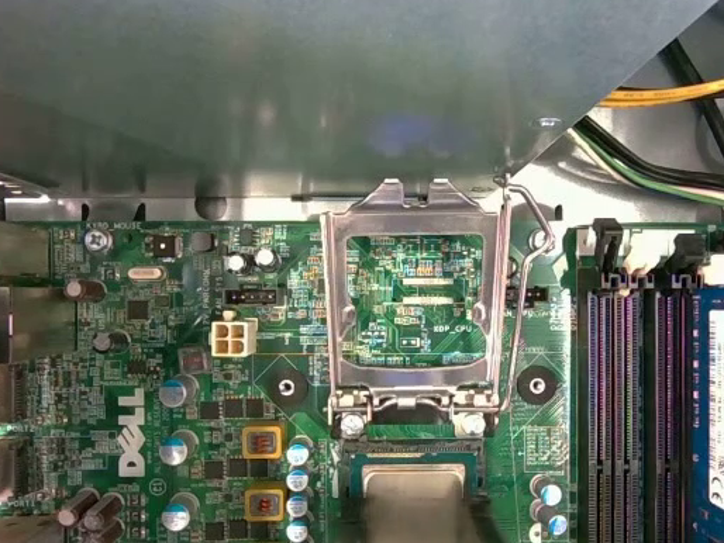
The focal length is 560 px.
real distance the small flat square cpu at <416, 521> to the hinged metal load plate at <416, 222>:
86 millimeters
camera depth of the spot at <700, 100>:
177 millimeters
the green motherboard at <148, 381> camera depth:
167 millimeters
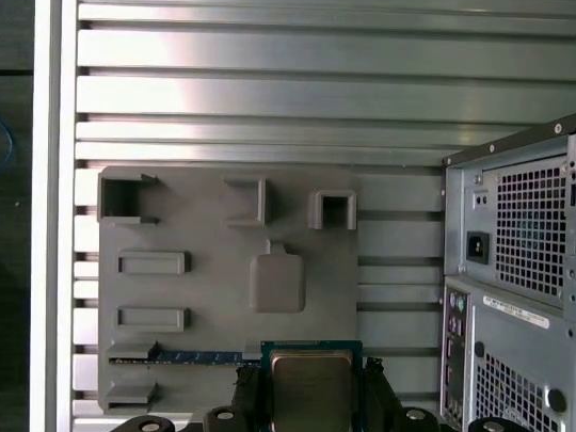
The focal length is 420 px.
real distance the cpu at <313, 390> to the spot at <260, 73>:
286 millimeters
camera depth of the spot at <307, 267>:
359 millimeters
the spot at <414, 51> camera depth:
368 millimeters
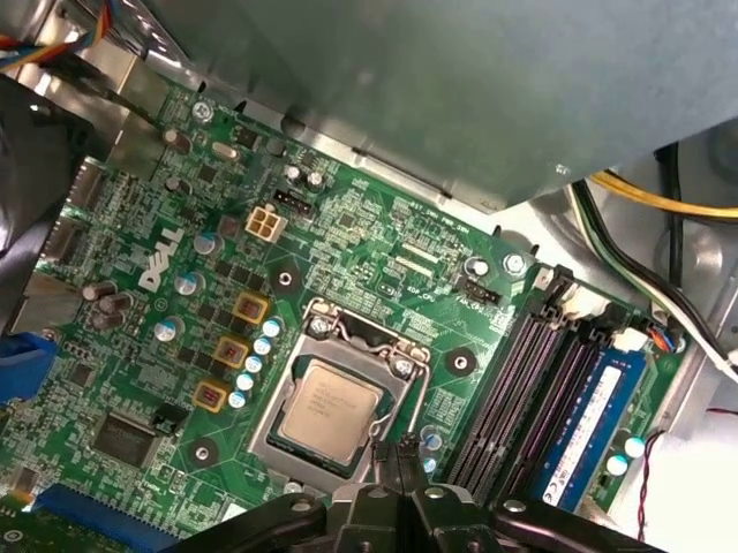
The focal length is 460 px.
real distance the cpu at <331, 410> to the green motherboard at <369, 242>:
66 millimeters
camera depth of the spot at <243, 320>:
176 millimeters
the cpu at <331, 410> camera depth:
172 millimeters
